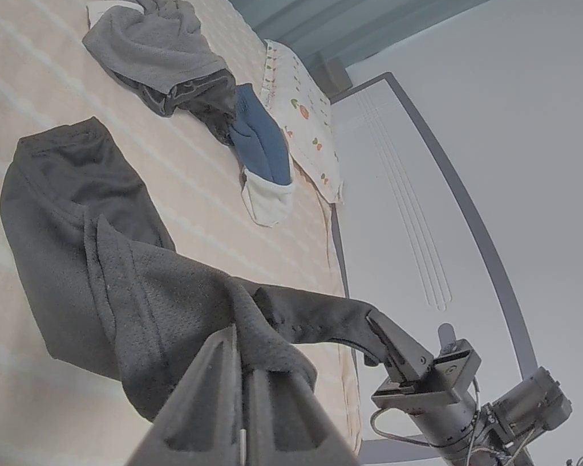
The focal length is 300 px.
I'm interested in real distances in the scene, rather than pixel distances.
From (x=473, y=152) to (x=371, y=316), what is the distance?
3.005ft

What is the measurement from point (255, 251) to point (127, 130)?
0.316 metres

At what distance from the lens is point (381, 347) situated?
0.254m

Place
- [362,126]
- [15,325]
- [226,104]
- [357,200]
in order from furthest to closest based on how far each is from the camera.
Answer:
[362,126], [357,200], [226,104], [15,325]

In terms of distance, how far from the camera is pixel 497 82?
0.987 meters

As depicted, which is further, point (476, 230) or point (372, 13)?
point (372, 13)

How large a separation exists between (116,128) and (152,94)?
0.097m

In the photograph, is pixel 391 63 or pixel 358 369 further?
pixel 391 63

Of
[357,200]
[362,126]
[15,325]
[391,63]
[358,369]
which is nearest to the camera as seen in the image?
[15,325]

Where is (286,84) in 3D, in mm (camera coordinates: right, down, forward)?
(-5, -488, 902)

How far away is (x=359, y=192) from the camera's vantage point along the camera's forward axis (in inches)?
41.70

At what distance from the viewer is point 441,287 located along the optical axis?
2.519 feet

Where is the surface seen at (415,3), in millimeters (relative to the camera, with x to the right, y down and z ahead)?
(742, -1216, 1293)

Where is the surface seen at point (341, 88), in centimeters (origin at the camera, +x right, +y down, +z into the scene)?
(28.3, -74.5, 143.1)

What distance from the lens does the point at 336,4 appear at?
4.234ft

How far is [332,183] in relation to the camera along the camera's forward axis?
1029 millimetres

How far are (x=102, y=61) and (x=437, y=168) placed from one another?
990mm

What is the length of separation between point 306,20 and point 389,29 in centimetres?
48.6

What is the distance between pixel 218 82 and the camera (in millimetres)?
437

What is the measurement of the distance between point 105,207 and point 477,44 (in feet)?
5.379

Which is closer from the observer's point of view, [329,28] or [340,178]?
[340,178]

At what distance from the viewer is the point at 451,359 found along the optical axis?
242 millimetres

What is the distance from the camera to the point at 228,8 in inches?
35.87
